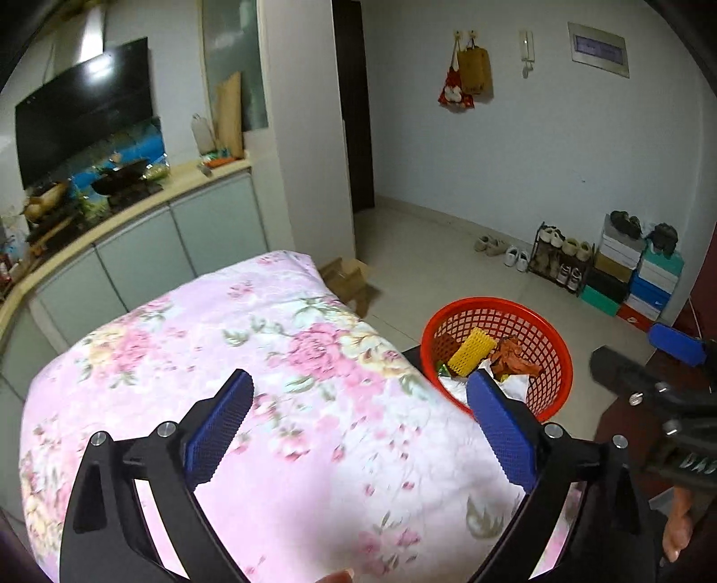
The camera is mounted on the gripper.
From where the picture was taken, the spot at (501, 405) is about 8.1 cm away.
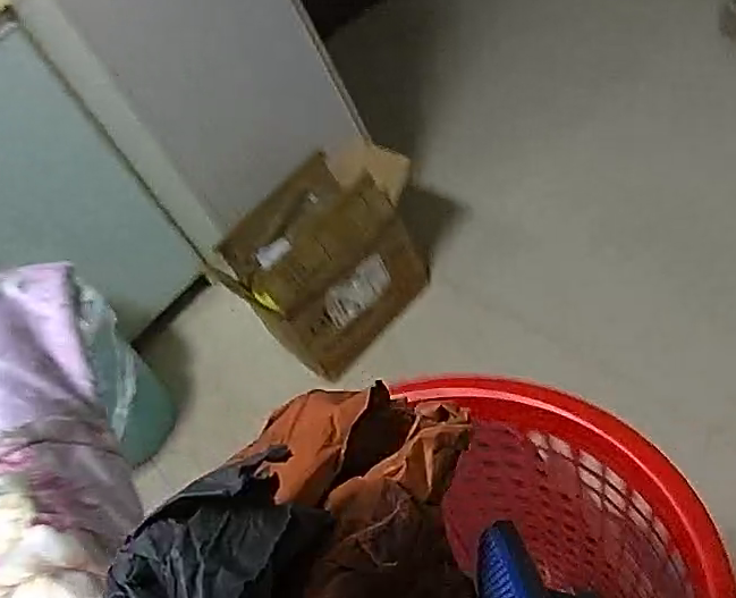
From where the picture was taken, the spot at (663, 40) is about 148.5 cm away.
